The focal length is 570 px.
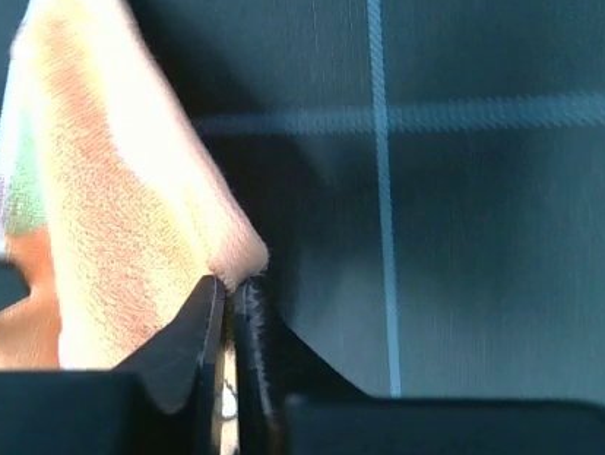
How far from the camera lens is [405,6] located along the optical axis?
12.9 cm

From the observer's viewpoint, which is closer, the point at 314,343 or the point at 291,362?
the point at 291,362

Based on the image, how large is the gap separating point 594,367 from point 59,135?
0.15 meters

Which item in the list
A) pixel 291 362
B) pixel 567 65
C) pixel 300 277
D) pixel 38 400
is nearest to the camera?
pixel 38 400

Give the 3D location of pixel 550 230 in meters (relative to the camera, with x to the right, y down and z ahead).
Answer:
(0.054, 0.001, 0.132)

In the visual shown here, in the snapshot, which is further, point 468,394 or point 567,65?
point 468,394

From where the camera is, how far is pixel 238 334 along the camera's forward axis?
10.3 centimetres

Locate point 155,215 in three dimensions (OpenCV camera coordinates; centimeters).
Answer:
(-4.0, -0.3, 15.2)

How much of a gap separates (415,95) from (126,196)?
8.1 centimetres

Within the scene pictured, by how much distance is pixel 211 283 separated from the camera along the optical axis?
13.3 cm

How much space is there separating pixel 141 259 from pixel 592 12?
0.12 m

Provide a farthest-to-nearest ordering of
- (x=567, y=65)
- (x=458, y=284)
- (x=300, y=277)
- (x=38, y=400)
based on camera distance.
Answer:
(x=300, y=277)
(x=458, y=284)
(x=567, y=65)
(x=38, y=400)

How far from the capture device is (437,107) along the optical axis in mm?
134

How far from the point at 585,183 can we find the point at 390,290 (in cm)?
5.3

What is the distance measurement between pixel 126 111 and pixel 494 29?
93 mm

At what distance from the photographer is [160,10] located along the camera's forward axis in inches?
6.21

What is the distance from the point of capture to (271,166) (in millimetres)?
159

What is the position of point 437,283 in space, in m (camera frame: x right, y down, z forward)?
(0.034, 0.014, 0.149)

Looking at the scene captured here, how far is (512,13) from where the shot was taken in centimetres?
12.1

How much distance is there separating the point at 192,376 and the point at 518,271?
88 millimetres

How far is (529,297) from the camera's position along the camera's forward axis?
0.14 m

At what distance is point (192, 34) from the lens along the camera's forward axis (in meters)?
0.16

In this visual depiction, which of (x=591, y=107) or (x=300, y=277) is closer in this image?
(x=591, y=107)
